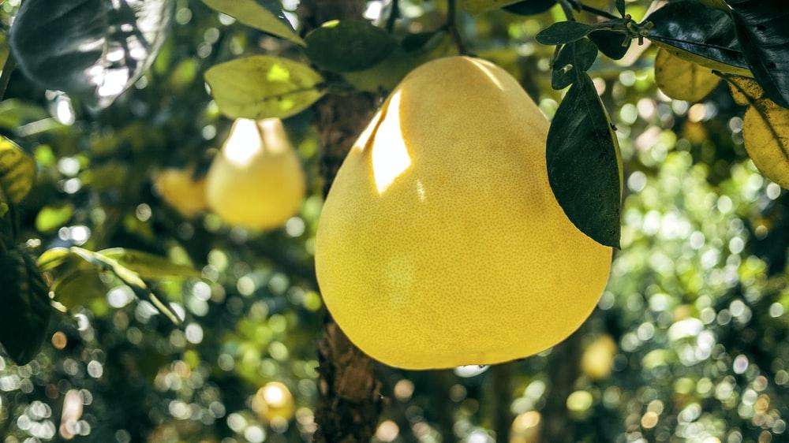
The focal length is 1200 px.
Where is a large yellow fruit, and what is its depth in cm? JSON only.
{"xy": [453, 227], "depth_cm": 64.0}
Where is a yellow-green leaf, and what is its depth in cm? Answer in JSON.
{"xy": [263, 87], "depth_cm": 81.1}
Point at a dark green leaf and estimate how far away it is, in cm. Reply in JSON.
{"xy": [585, 164], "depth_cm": 61.4}
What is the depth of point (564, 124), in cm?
62.1
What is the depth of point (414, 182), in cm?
65.9
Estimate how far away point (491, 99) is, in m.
0.715
